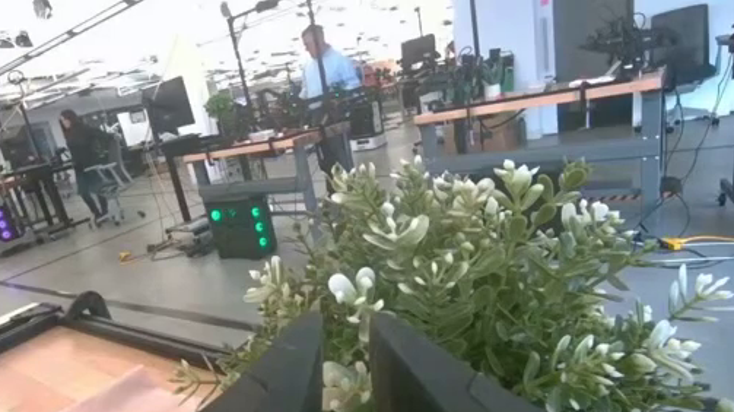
**Question:** What's the planar correction from the current tool axis to the bushy green potted plant at [441, 233]? In mm, please. Answer in JSON. Count right and up as positive.
**Answer:** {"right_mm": 27, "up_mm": 18}

**Question:** Robot self-check: advance 40 millimetres in gripper direction; still short of the bushy green potted plant at [441, 233]? Answer in JSON.
**Answer:** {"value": false}

